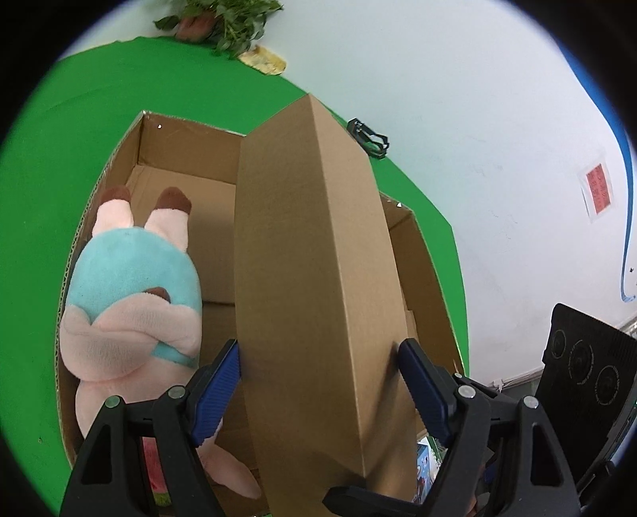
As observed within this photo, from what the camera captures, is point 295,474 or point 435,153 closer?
point 295,474

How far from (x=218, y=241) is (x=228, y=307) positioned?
0.250 ft

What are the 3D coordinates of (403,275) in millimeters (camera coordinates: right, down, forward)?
(150, 6, 427)

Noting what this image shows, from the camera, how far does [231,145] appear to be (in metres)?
0.244

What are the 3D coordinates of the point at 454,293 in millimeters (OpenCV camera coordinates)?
(372, 58, 606)

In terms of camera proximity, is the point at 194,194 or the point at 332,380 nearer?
the point at 332,380

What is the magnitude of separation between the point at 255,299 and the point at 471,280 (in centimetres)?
123.2

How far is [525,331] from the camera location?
1.129 metres

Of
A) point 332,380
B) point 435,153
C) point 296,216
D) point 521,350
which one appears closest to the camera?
point 332,380

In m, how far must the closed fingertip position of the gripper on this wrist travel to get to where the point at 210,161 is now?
0.249

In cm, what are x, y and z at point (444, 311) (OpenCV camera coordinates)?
(19.9, 6.3, 35.2)

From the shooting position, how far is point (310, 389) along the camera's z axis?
87mm

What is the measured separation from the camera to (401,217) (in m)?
0.433

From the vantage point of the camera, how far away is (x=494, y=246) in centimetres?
89.5

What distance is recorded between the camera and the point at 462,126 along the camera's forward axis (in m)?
0.640

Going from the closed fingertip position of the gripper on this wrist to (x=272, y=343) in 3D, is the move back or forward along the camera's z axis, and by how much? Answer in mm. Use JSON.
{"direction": "back", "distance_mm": 31}

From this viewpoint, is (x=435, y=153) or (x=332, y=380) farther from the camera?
(x=435, y=153)

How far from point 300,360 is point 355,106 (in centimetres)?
90.7

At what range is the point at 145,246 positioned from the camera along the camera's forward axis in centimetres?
11.5

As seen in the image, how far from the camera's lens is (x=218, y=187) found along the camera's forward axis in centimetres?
28.1

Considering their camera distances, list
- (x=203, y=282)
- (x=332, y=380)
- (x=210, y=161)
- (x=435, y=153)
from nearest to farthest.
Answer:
(x=332, y=380) → (x=203, y=282) → (x=210, y=161) → (x=435, y=153)

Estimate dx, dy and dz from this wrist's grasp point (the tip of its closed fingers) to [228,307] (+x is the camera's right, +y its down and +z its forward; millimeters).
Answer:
(-91, 0, 96)

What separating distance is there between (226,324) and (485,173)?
3.198 feet

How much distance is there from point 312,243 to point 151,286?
0.088 metres

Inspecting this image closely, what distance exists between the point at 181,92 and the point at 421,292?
0.620 m

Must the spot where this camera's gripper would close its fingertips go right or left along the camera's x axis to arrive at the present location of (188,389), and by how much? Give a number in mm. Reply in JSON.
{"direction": "left", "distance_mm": 48}

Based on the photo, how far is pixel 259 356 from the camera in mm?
102
